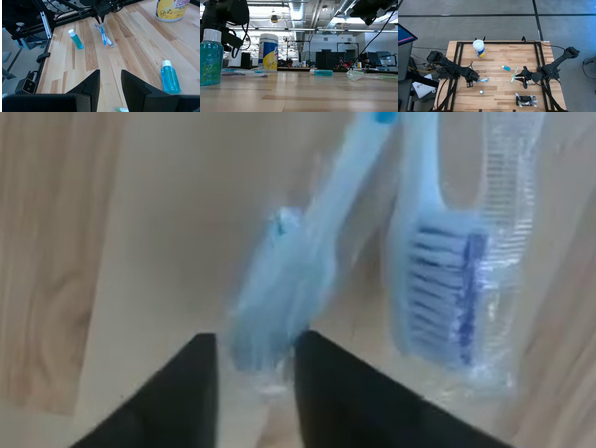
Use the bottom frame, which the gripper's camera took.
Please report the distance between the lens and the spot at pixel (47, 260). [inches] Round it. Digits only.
4
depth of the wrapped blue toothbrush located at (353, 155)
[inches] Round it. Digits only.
4
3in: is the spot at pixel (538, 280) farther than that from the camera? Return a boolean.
True
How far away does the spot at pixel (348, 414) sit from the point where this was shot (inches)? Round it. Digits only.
3
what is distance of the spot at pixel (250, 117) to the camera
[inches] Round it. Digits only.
4
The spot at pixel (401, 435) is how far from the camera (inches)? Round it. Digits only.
3
